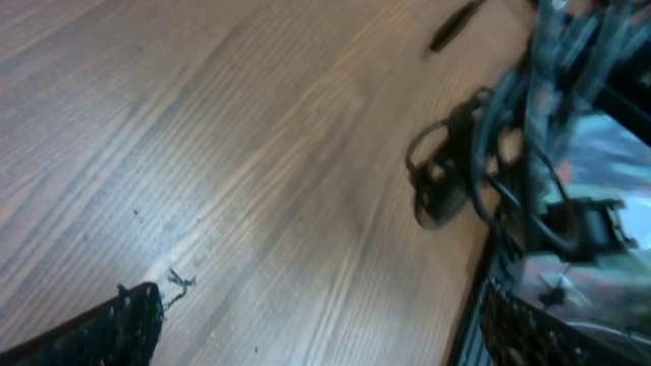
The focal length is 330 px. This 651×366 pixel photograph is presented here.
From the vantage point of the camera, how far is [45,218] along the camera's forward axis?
0.28 metres

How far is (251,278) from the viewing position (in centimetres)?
34.4

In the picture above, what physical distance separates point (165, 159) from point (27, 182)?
108 mm

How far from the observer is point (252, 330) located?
33.2 centimetres

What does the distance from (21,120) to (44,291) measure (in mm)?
147

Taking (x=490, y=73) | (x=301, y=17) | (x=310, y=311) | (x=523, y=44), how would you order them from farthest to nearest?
(x=523, y=44) → (x=490, y=73) → (x=301, y=17) → (x=310, y=311)

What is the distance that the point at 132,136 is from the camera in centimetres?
32.2

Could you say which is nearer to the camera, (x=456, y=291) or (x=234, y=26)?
(x=234, y=26)

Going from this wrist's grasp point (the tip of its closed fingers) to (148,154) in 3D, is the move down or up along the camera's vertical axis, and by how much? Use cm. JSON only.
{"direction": "up", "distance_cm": 6.3}

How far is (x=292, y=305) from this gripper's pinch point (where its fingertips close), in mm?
283

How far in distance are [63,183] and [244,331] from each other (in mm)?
214

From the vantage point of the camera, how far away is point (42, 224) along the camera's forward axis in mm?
273

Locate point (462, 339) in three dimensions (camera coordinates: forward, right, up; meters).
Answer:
(0.450, 0.186, -0.213)

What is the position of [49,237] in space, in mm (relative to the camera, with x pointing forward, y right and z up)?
(273, -231, -45)

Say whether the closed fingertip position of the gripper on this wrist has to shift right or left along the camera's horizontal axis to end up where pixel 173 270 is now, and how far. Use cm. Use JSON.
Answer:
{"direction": "left", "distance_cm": 14.4}

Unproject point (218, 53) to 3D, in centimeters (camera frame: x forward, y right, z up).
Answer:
(38.7, -12.7, 15.3)

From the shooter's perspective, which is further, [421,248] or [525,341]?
[421,248]

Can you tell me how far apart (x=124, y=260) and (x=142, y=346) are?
0.819ft

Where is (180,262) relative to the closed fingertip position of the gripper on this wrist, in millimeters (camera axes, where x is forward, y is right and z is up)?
(220, -139, -42)

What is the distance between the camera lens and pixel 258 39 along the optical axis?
1.376ft

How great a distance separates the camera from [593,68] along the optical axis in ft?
0.48

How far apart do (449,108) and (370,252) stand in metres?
0.31

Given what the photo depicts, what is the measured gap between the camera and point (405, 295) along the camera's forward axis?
1.418 ft

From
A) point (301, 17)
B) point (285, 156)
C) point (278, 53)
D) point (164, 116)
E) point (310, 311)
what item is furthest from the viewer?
point (301, 17)

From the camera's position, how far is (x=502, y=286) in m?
0.49

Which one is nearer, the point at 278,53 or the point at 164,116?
the point at 164,116

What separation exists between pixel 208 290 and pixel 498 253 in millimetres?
422
